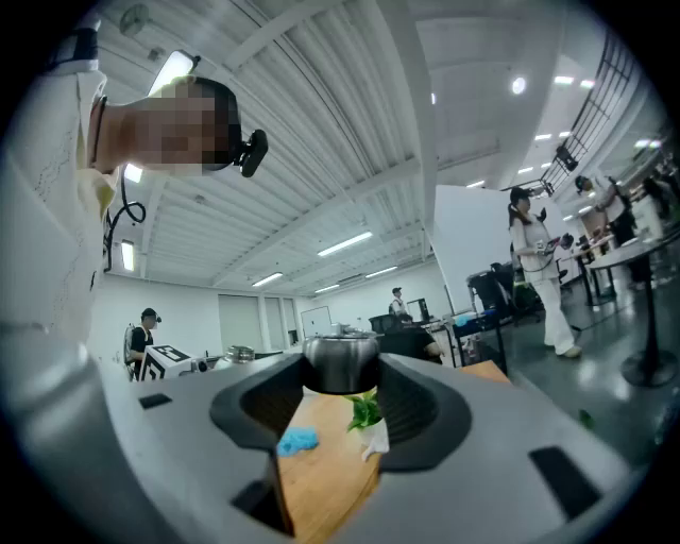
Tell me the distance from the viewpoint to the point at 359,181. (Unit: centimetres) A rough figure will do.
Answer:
About 211 cm.
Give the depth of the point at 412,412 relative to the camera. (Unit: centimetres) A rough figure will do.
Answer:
6 cm from the camera.
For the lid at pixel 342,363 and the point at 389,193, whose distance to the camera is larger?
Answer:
That's the point at 389,193.
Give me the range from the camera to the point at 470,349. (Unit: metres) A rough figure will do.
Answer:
It's 1.43 m away.
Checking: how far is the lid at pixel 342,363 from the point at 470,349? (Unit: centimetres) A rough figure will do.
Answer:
It comes to 214 cm.
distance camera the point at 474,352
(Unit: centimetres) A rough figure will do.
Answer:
The camera is 141 cm from the point at 474,352.
